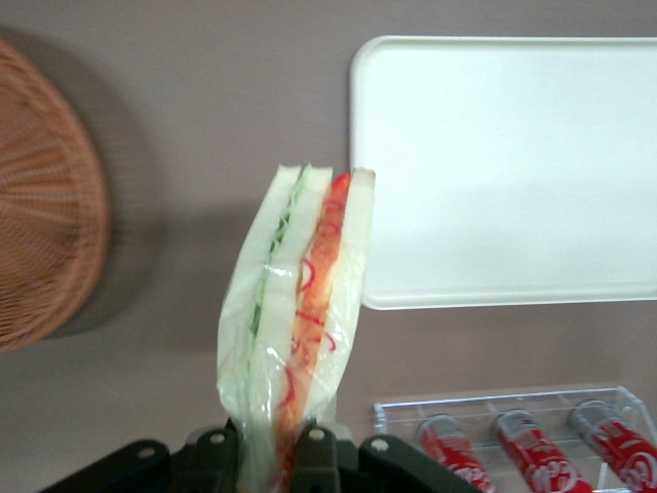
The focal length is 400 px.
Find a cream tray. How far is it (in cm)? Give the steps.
Position in the image: (503, 164)
Opposite edges: (503, 38), (503, 304)
Size in the image = 304 - 38 = 266 px
Actual size ≈ 27.4 cm
Depth = focal length * actual size / size in the image = 400 * 27.4 / 266 = 41.2 cm
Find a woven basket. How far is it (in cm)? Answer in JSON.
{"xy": [45, 204], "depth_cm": 37.8}
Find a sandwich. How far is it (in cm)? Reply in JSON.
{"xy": [299, 318], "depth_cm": 13.5}
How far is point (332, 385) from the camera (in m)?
0.13
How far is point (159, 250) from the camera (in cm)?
40.9
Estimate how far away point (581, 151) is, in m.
0.41
